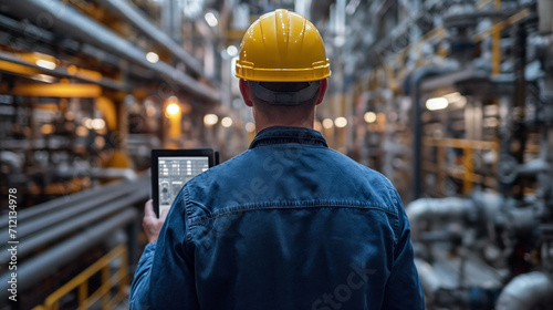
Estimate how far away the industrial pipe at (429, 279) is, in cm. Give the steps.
Endpoints: (417, 257), (431, 296)
True size ≈ 40.9 cm
Size in pixels = √((431 - 417)² + (296 - 257)²) = 41 px
Focal length ≈ 410 px
Depth = focal length × true size / size in pixels = 410 × 40.9 / 41 = 409.0 cm
